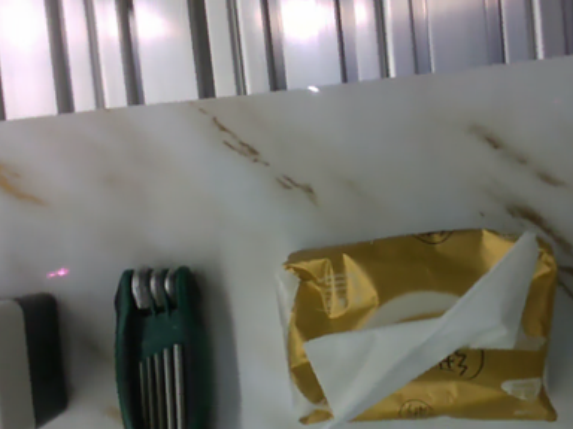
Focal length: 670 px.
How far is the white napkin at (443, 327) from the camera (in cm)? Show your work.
Actual size ≈ 10.1 cm
Endpoints: (322, 388), (529, 284)
Size in the image = √((529 - 322)² + (388 - 284)²) = 232 px
Depth = focal length · actual size / size in the image = 670 · 10.1 / 232 = 29.2 cm
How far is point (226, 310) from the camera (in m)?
0.38
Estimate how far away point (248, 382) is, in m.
0.38
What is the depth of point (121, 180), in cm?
37.3
